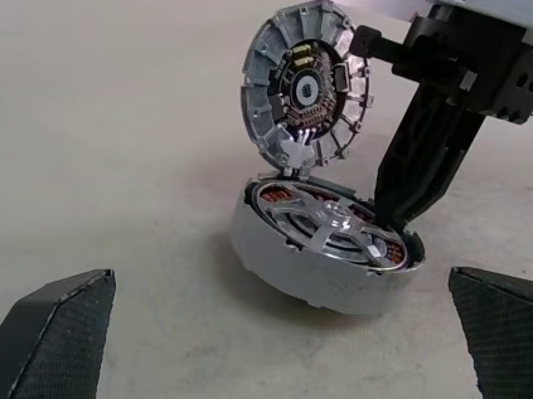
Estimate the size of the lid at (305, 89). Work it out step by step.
Actual span: about 8.2 cm
Edge pixels: (277, 12), (330, 159)
Apparent span = sqrt((330 - 277)^2 + (159 - 12)^2) = 156 px
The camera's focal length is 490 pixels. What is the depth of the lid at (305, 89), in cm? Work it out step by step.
Distance = focal length * actual span / apparent span = 490 * 8.2 / 156 = 25.8 cm
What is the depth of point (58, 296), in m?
0.079
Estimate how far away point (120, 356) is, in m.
0.208
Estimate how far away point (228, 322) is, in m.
0.226
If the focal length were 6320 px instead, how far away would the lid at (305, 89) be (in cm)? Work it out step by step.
Distance = focal length * actual span / apparent span = 6320 * 8.2 / 156 = 332.2 cm
